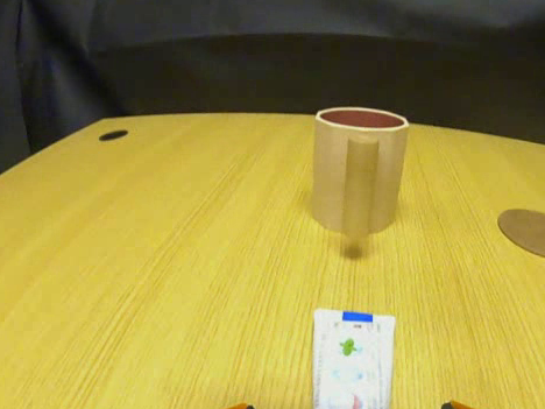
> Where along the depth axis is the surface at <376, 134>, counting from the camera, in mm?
approx. 235 mm
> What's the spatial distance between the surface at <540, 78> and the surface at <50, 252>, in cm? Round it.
approx. 72 cm
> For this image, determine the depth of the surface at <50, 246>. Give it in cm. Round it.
approx. 29 cm
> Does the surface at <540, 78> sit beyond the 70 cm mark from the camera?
no
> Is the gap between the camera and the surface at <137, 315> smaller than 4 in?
no
